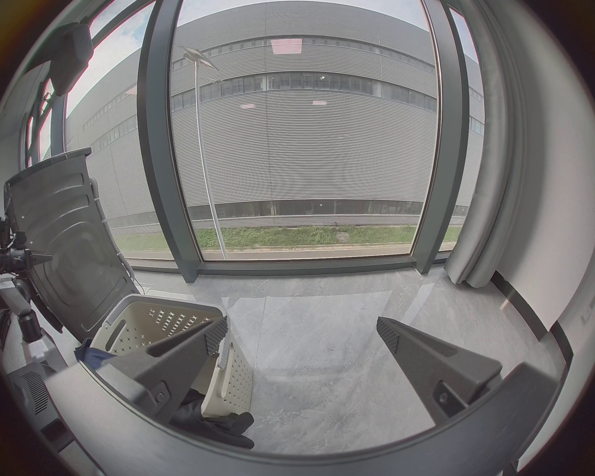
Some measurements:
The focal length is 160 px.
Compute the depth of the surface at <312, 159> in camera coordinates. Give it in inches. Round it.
Roughly 28 inches.
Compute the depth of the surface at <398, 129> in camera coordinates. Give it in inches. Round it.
Roughly 25 inches.
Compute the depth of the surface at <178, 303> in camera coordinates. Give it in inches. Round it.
Roughly 13 inches.
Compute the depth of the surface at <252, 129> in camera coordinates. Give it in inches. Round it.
Roughly 25 inches.
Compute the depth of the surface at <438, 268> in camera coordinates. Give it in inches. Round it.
Roughly 36 inches.
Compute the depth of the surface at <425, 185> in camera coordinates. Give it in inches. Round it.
Roughly 30 inches.
